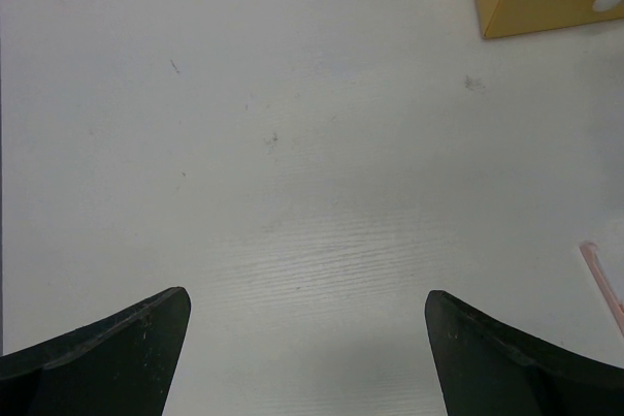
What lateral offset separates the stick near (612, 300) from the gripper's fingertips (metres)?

right: 0.250 metres

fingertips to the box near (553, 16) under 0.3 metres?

no

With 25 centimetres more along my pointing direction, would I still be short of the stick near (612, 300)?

no

